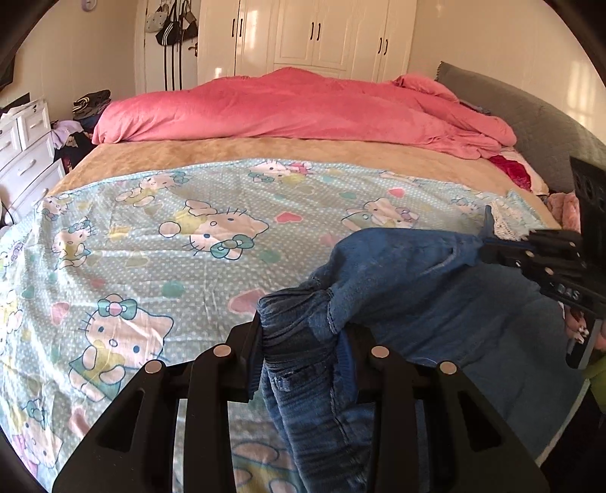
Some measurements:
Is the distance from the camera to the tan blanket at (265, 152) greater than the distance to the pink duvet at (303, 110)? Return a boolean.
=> false
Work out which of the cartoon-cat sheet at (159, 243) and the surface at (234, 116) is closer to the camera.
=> the cartoon-cat sheet at (159, 243)
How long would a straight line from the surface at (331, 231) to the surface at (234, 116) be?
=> 0.396 m
